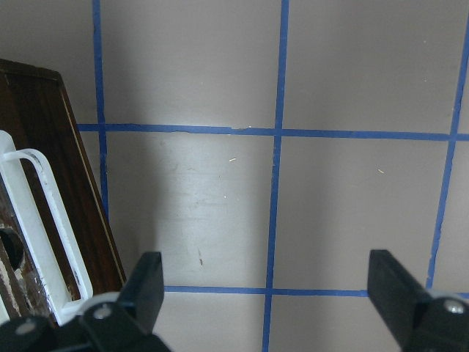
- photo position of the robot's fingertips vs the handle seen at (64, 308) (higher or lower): higher
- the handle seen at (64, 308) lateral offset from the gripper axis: 18.7 cm left
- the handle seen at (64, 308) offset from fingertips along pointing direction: 14.8 cm
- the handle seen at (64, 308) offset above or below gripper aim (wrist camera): 12.6 cm down
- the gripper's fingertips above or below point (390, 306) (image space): above
